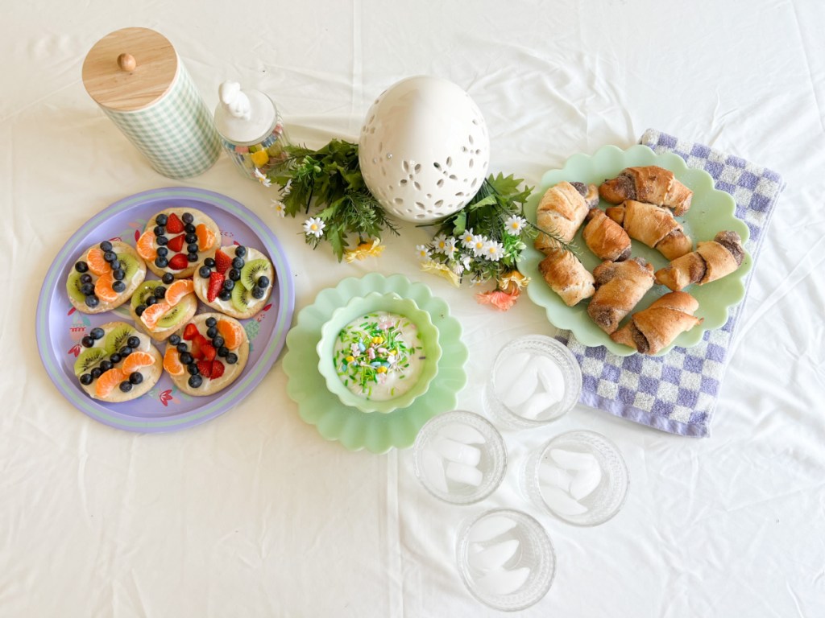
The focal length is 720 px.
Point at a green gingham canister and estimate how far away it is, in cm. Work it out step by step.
Location: (152, 100)
Endpoints: (105, 36), (204, 171)
Size in pixels = √((204 − 105)² + (171 − 36)²) = 167 px
Real size ≈ 15.3 cm
Distance = focal length × real size / size in pixels = 720 × 15.3 / 167 = 66.0 cm
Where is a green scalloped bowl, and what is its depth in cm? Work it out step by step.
Location: (694, 224)
Endpoints: (530, 245), (750, 254)
Size in pixels = √((750 − 530)² + (254 − 245)²) = 220 px
Real size ≈ 21.8 cm
Distance = focal length × real size / size in pixels = 720 × 21.8 / 220 = 71.3 cm
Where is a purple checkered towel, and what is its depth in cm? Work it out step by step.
Location: (700, 364)
Endpoints: (644, 423), (740, 159)
Size in pixels = √((740 − 644)² + (423 − 159)²) = 281 px
Real size ≈ 27.2 cm
Distance = focal length × real size / size in pixels = 720 × 27.2 / 281 = 69.7 cm
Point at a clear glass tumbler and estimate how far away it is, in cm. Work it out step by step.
Location: (506, 559)
Endpoints: (474, 517), (537, 602)
Size in pixels = √((537 − 474)² + (602 − 517)²) = 106 px
Real size ≈ 9.0 cm
Distance = focal length × real size / size in pixels = 720 × 9.0 / 106 = 61.1 cm
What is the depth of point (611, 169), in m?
0.735
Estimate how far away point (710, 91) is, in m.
0.782
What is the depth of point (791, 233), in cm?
74.3
